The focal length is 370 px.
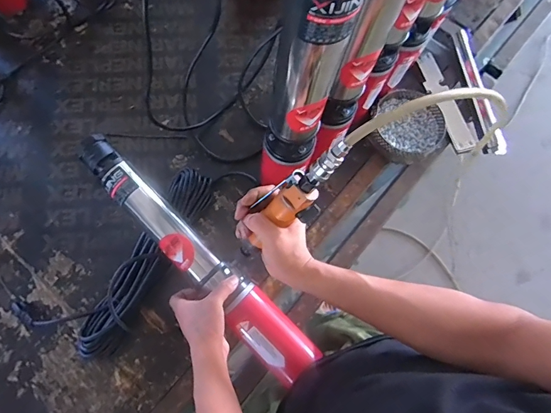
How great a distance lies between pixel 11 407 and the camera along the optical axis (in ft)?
1.807

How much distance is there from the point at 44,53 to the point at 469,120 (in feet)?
2.934

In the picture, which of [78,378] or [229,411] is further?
[78,378]

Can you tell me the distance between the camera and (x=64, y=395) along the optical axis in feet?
1.861

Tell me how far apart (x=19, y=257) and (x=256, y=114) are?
20.30 inches

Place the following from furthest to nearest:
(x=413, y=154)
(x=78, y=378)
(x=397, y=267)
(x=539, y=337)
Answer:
(x=397, y=267), (x=413, y=154), (x=78, y=378), (x=539, y=337)

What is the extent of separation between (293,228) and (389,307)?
0.145 m

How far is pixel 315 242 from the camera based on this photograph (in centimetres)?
68.0

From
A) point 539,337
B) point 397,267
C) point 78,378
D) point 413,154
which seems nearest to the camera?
point 539,337

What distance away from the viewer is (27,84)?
709mm

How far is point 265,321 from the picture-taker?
55.8cm

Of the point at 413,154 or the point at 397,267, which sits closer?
the point at 413,154

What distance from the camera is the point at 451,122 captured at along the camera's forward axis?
0.751m

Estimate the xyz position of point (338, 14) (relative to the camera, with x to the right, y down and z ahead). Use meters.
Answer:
(0.048, -0.150, 0.288)

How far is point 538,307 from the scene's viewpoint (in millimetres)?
1567

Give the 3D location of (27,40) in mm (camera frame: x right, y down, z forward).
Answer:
(-523, -351, 733)

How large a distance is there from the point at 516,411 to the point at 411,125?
56.0 cm

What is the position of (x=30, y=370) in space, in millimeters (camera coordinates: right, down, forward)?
(-398, 266, 569)

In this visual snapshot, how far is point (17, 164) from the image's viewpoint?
0.658 metres

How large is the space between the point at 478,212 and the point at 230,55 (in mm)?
1344

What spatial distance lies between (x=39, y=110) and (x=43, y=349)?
452 mm

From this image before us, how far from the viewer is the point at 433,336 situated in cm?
42.7
